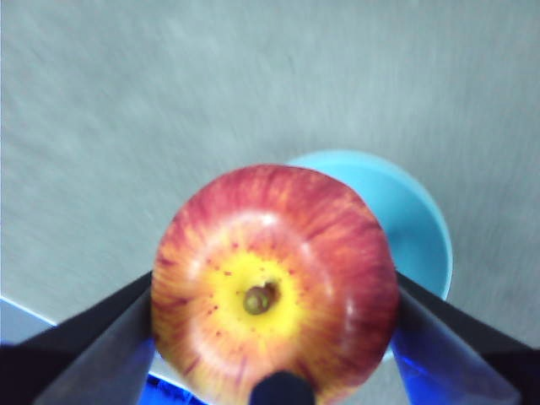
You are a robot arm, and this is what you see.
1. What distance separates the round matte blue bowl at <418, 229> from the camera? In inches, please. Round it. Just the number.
9
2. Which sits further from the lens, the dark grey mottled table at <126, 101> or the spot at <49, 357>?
dark grey mottled table at <126, 101>
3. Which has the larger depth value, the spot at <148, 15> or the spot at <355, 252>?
spot at <148, 15>
